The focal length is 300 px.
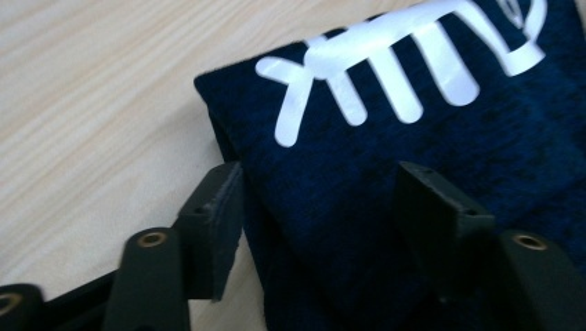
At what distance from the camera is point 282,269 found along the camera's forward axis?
0.108m

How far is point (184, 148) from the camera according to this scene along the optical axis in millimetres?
149

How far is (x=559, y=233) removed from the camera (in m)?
0.093

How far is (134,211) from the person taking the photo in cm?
13.7

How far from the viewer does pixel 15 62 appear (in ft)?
0.500

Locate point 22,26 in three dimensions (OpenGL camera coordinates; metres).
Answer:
(-0.145, 0.074, -0.160)

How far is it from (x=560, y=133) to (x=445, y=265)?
68 millimetres

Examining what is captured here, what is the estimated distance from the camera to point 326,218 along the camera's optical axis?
0.322 ft

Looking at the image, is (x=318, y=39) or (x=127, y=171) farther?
(x=127, y=171)

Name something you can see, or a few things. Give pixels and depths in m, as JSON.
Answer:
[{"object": "cloth", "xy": [386, 151], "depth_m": 0.101}]

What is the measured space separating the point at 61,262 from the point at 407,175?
14.3cm

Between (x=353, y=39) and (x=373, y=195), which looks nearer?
(x=373, y=195)

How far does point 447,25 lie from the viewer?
0.122 metres

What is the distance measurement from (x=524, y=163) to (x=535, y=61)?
4.7 cm

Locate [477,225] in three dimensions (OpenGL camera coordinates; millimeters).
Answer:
(42, -13, -67)

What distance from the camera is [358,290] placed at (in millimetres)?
95

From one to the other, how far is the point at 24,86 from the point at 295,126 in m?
0.145

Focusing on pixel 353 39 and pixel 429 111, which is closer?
pixel 429 111
